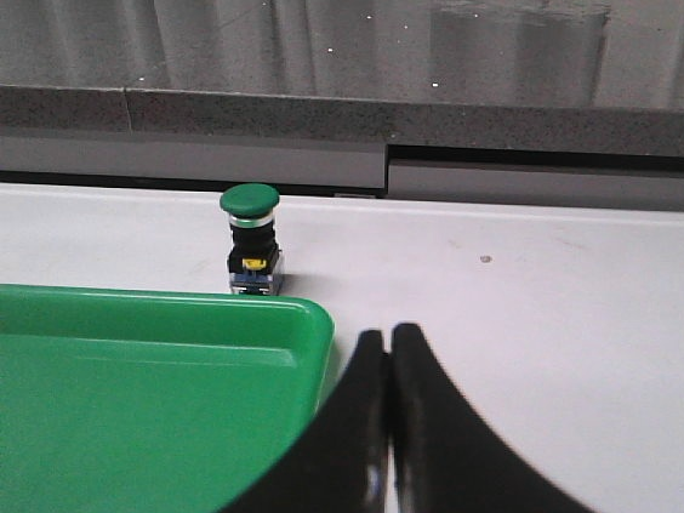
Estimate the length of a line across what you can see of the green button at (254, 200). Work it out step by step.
Real size ≈ 3.7 cm
Endpoints: (220, 200), (278, 200)
Apparent size = 278 - 220 = 58 px
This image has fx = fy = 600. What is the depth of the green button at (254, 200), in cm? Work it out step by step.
Distance = focal length · real size / apparent size = 600 · 3.7 / 58 = 38.3 cm
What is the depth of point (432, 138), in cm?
51.3
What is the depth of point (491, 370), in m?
0.362
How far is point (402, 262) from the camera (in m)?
0.464
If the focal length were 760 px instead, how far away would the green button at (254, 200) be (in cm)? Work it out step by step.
Distance = focal length · real size / apparent size = 760 · 3.7 / 58 = 48.5 cm
